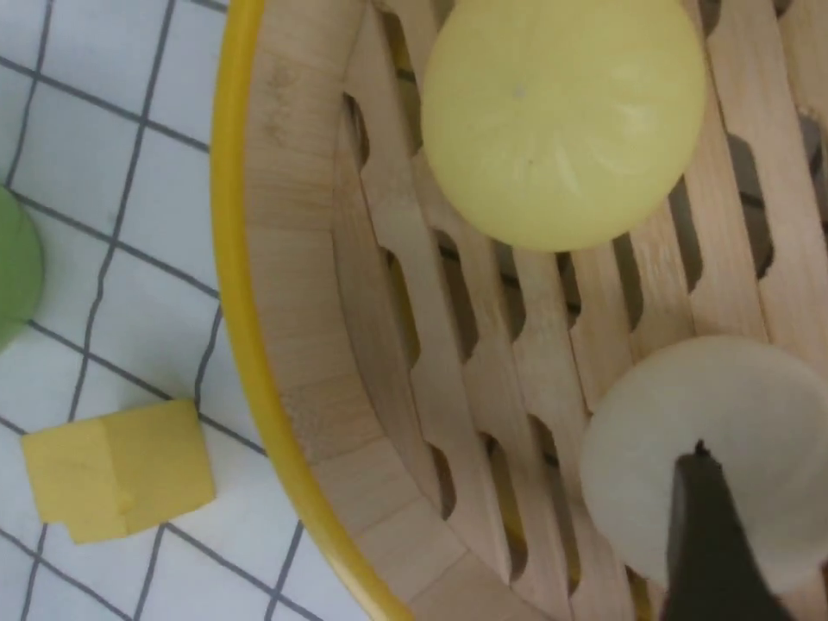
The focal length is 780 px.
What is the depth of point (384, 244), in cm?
19.5
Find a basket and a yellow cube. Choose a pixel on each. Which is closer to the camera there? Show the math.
Basket: pixel (435, 346), depth ≈ 19.4 cm
Yellow cube: pixel (116, 464), depth ≈ 23.3 cm
Compare the depths: 19.4 < 23.3
Answer: basket
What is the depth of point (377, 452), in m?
0.194
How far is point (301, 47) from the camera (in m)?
0.180
